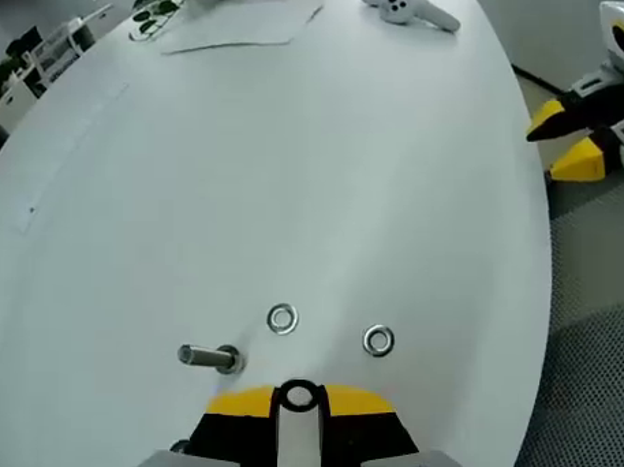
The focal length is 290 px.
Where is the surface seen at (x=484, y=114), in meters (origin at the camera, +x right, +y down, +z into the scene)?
(0.186, -0.132, 0.251)

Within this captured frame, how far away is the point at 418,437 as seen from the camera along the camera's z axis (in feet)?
0.44

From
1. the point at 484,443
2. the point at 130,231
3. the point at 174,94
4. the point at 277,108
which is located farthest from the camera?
the point at 174,94

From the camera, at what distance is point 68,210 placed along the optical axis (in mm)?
248

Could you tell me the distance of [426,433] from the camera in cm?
13.5

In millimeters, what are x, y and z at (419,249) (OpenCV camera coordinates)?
(75, 10, 190)

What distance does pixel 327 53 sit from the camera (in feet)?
1.05

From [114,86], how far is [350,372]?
0.56 m

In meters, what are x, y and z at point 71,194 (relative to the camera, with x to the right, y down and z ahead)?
(-0.290, -0.056, 0.259)

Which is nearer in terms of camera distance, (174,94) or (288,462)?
(288,462)

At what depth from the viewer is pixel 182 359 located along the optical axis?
11.0 cm

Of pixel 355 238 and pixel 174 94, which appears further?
pixel 174 94

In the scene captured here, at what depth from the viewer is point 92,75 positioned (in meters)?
0.45

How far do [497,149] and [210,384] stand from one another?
311mm

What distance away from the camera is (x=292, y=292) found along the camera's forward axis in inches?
7.27

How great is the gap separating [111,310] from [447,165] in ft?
1.00

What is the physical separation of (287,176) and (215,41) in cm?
34.3

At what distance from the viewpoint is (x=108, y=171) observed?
264mm

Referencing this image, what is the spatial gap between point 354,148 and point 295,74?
13.9 cm

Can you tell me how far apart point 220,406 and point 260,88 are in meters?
0.31

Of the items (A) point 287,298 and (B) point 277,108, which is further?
(B) point 277,108

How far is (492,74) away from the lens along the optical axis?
0.29m

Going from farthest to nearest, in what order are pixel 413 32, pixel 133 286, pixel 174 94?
pixel 413 32, pixel 174 94, pixel 133 286
